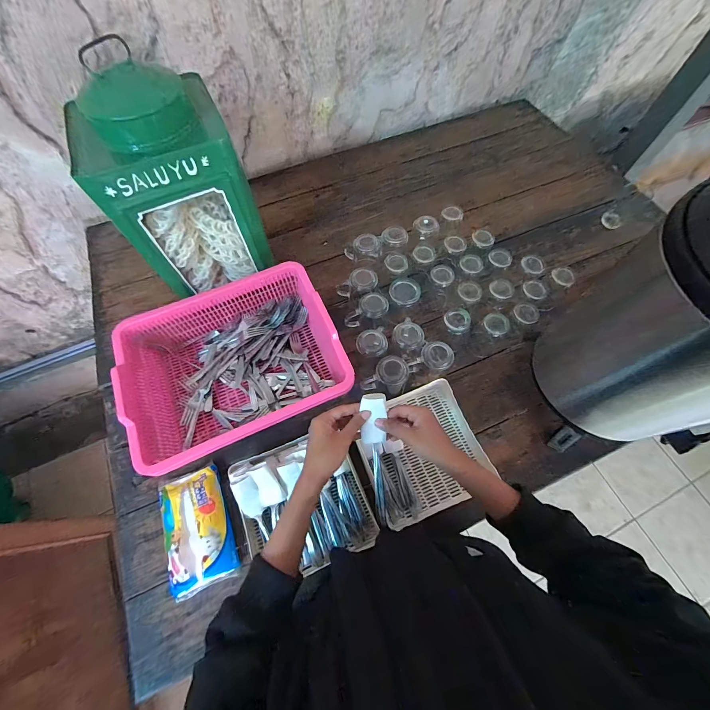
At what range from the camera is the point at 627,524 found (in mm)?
1158

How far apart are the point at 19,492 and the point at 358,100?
1825 mm

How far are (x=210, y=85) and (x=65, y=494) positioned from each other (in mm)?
1488

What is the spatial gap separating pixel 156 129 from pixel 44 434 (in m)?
1.456

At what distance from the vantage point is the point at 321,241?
85.7cm

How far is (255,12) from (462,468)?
0.986m

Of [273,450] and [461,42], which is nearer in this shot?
[273,450]

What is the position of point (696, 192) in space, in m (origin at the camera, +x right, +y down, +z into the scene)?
(0.368, -0.175, 0.334)

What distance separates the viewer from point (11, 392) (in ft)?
4.113

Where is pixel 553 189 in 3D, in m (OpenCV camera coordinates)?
(0.552, -0.461, 0.861)

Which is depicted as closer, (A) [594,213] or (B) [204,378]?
(B) [204,378]

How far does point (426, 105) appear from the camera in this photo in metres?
1.013

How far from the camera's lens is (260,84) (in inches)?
30.77

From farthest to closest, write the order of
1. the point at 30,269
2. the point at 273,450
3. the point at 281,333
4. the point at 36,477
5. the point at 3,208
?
the point at 36,477, the point at 30,269, the point at 3,208, the point at 281,333, the point at 273,450

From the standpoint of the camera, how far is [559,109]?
1.151m

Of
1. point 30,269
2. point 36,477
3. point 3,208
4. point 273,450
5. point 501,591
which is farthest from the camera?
point 36,477

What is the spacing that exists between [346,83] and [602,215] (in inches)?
30.81

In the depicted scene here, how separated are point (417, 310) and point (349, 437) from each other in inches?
17.05

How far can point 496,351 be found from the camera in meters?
0.687

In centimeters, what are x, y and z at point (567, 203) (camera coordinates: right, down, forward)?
(59.0, -42.0, 86.0)

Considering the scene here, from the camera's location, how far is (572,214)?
0.835 m

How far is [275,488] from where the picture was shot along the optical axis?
0.529 meters

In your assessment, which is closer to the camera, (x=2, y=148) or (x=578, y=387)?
(x=578, y=387)
